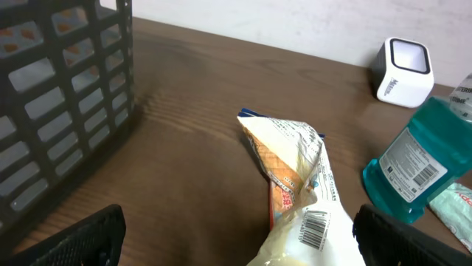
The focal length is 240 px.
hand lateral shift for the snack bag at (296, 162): right 5.7 centimetres
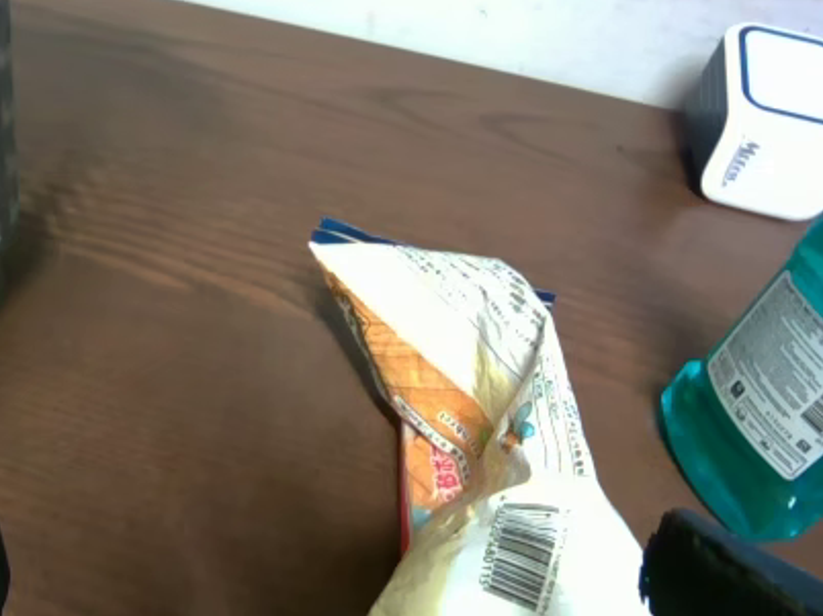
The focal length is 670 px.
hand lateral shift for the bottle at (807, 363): right 17.5 centimetres
